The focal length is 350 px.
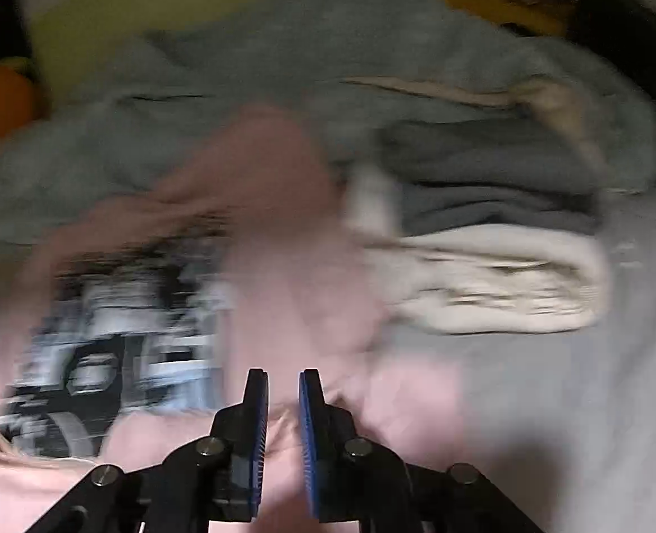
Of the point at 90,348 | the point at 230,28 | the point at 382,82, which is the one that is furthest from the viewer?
the point at 230,28

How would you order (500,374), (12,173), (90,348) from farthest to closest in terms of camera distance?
(12,173) → (90,348) → (500,374)

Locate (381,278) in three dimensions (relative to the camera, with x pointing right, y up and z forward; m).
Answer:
(0.038, -0.008, 0.245)

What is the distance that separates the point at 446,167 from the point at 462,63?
306 mm

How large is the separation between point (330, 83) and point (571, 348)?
1.388ft

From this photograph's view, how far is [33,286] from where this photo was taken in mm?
338

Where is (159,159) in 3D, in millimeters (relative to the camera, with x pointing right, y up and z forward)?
(-220, 147, 405)

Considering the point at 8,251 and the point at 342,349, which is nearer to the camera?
the point at 342,349

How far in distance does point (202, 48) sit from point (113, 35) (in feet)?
1.151

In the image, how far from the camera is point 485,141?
7.94 inches

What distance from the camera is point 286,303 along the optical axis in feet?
0.790

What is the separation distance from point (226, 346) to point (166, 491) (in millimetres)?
171

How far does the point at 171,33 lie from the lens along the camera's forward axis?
2.240 ft

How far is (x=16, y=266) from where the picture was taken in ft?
1.376

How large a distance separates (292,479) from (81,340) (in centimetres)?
24.1

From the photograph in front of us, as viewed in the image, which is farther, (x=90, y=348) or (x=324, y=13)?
(x=324, y=13)

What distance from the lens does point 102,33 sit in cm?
65.5

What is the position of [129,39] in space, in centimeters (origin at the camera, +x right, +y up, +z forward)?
(-46.6, 58.7, 61.7)

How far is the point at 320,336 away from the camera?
0.719 ft

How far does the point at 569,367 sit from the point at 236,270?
10.41 inches

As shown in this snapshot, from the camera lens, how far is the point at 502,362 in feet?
0.612

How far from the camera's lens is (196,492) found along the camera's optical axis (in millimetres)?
56
